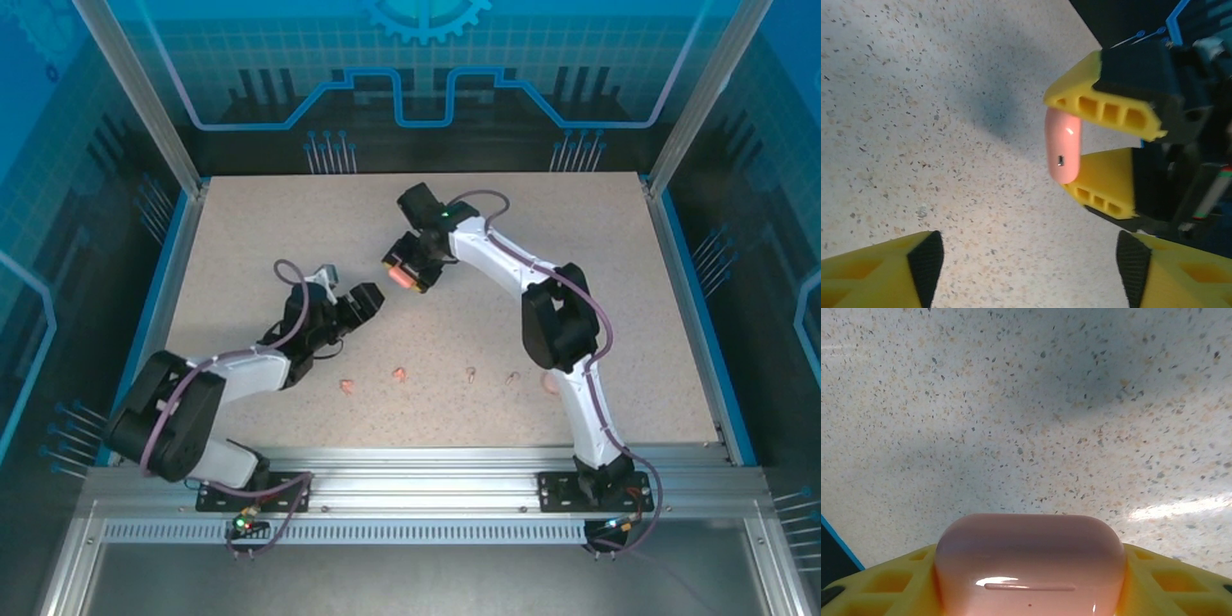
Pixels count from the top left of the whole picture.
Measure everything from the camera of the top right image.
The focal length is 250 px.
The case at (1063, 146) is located 0.069 m from the end effector's fingertips.
